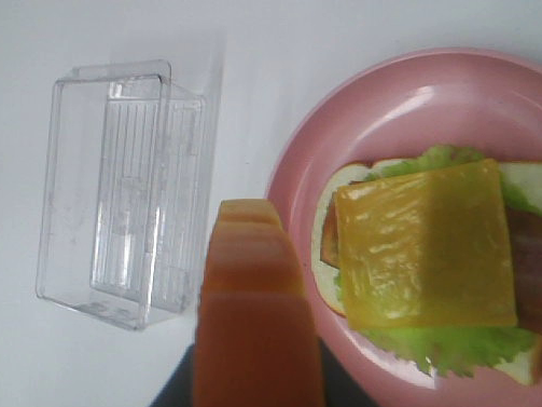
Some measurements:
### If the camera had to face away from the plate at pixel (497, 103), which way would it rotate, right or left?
left

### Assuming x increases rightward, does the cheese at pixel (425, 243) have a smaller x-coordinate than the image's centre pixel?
no

